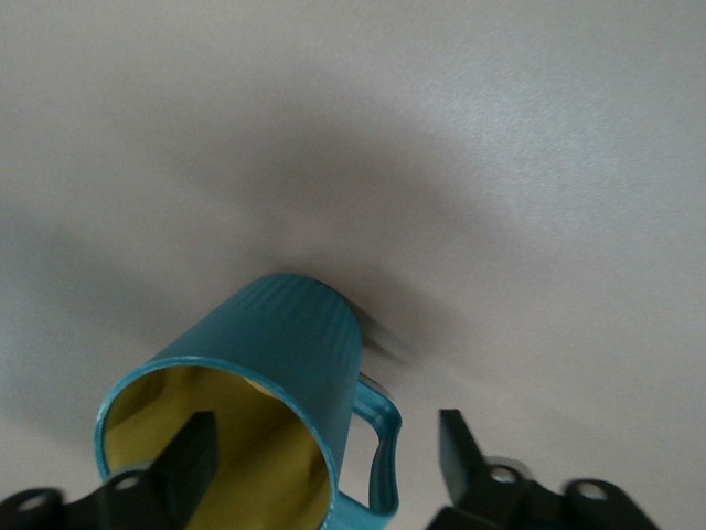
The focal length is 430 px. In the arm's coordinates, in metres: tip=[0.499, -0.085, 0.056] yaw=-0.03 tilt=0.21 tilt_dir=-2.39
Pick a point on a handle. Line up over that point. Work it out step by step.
Handle: at (373, 407)
Where the gripper would land: (350, 353)
Gap right in the image ≈ 0.014 m
Gap up in the image ≈ -0.022 m
Image right, in the arm's axes = (cos(yaw), sin(yaw)) = (cos(-0.03), sin(-0.03)) = (1.000, -0.030)
Image up, in the arm's axes = (-sin(yaw), cos(yaw)) = (0.030, 1.000)
Move = gap right * image right + gap up * image up = 0.014 * (1.000, -0.030) + (-0.022) * (0.030, 1.000) = (0.013, -0.022) m
New position = tip + move = (0.499, -0.085) + (0.013, -0.022) = (0.512, -0.107) m
Distance to move = sqrt(0.013^2 + (-0.022)^2) = 0.026 m
Lined up before the move (within 0.02 m)? 0.026 >= 0.02, so no
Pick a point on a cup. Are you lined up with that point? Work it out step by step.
Cup: at (270, 361)
Where the gripper would land: (350, 353)
Gap right in the image ≈ -0.011 m
Gap up in the image ≈ 0.037 m
Image right, in the arm's axes = (cos(yaw), sin(yaw)) = (cos(-0.03), sin(-0.03)) = (1.000, -0.030)
Image up, in the arm's axes = (-sin(yaw), cos(yaw)) = (0.030, 1.000)
Move = gap right * image right + gap up * image up = -0.011 * (1.000, -0.030) + 0.037 * (0.030, 1.000) = (-0.010, 0.037) m
New position = tip + move = (0.499, -0.085) + (-0.010, 0.037) = (0.489, -0.048) m
Distance to move = sqrt((-0.010)^2 + 0.037^2) = 0.038 m
Lined up (within 0.02 m)? 0.038 >= 0.02, so no
